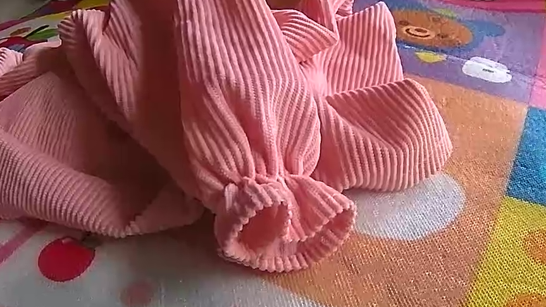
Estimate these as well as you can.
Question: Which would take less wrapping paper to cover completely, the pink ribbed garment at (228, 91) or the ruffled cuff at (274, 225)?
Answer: The ruffled cuff.

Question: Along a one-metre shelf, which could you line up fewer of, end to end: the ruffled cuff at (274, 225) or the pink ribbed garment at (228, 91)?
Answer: The pink ribbed garment.

